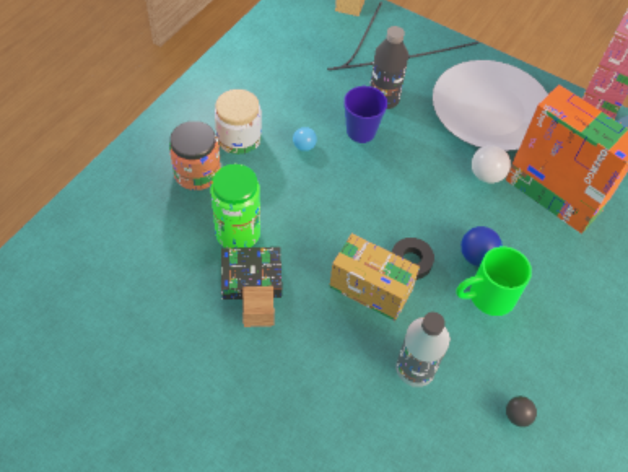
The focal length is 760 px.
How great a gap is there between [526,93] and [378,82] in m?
0.31

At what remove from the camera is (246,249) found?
1.22 m

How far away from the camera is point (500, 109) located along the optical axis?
4.757ft

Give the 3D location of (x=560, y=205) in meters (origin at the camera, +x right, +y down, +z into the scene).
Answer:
(0.424, -0.052, 1.304)

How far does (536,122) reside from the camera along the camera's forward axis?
1.22 metres

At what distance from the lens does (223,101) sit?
4.296ft

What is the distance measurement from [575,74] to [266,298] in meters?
1.84

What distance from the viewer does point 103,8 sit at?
2648mm

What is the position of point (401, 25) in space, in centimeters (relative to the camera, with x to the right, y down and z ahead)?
(18.4, -44.5, 157.0)

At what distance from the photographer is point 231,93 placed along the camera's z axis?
1.32 m

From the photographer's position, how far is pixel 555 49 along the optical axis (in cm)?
264.2

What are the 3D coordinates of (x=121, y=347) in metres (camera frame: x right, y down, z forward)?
(-0.294, 0.169, 1.163)

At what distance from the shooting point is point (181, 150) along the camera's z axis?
4.073 feet

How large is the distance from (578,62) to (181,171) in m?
1.83

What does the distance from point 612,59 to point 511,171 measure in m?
0.26

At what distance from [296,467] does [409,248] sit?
0.40 metres

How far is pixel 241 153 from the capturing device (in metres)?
1.36
